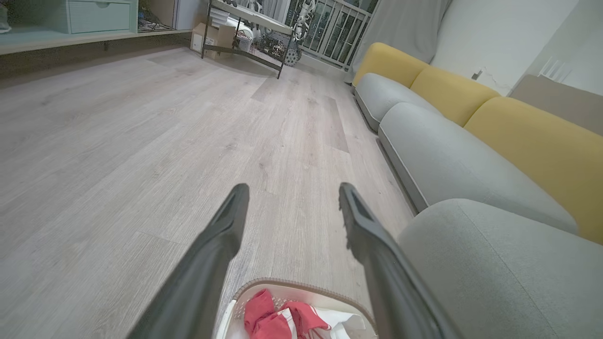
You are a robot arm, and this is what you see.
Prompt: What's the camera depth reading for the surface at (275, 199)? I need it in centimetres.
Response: approximately 87.6 cm

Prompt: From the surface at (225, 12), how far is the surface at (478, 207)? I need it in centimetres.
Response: approximately 241.3 cm

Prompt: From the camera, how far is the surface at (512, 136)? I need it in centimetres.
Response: approximately 135.9 cm

